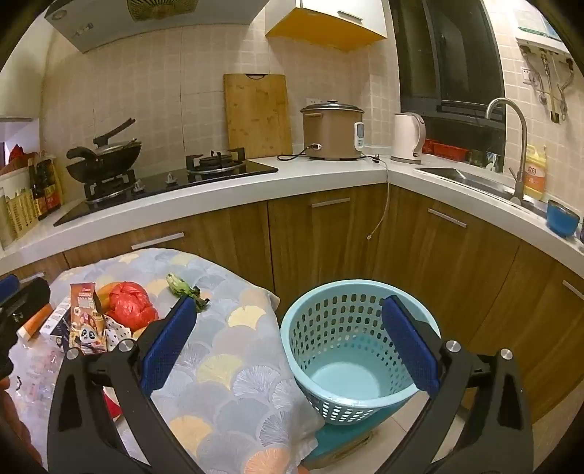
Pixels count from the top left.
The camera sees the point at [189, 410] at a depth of 16.6 cm.
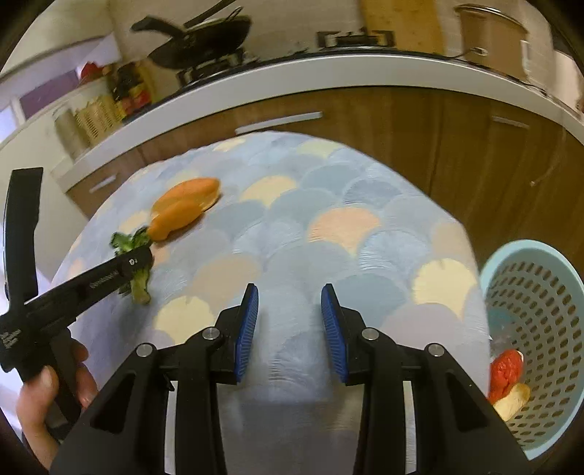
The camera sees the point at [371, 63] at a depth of 23.9 cm.
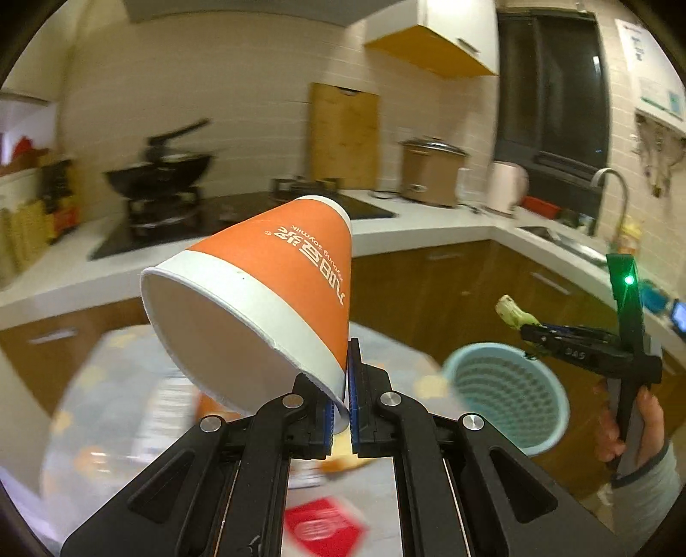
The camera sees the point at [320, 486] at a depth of 20.0 cm.
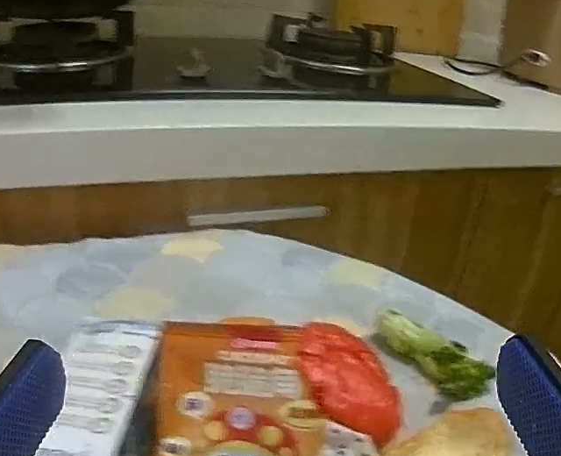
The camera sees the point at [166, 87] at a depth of 52.9 cm.
